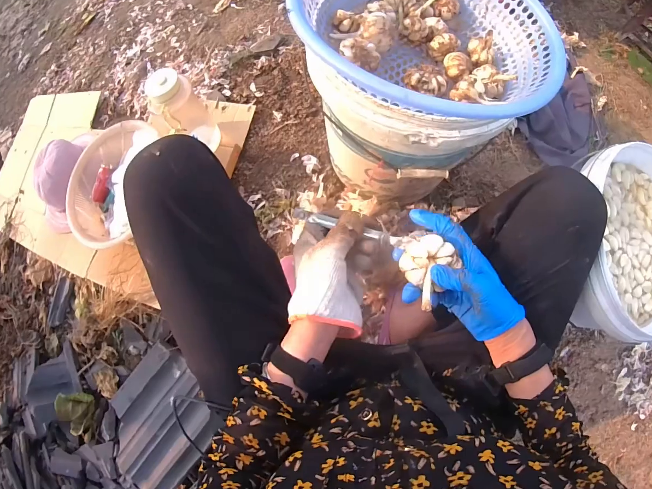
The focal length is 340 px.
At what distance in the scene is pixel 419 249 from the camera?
0.334m

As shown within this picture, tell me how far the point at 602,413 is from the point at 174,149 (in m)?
1.114

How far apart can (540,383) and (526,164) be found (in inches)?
23.96

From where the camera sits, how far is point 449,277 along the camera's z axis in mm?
305

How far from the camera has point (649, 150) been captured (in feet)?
1.152

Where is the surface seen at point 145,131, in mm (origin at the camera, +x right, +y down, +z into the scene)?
(-380, -220, 590)

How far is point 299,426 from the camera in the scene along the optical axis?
1.062ft

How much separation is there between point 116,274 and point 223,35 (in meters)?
0.687

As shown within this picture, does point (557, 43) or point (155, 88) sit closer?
point (557, 43)

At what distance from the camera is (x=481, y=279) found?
306mm

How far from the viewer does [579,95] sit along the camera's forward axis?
677 millimetres

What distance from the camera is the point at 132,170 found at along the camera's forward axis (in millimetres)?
289

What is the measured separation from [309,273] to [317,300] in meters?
0.031

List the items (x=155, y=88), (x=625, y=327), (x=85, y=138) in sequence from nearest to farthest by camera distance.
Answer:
(x=625, y=327) → (x=155, y=88) → (x=85, y=138)

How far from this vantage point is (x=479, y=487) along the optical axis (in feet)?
0.604

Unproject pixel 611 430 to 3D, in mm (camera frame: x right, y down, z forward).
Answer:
(790, 576, 591)

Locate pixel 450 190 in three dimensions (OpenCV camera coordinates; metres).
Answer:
(0.274, -0.119, 0.701)

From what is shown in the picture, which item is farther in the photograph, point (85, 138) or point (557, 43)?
point (85, 138)

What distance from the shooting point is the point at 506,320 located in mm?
299

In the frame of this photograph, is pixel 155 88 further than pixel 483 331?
Yes

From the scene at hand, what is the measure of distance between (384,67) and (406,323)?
1.373 ft

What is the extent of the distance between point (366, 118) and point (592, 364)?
0.818 m

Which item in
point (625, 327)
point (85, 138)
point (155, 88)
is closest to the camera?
point (625, 327)
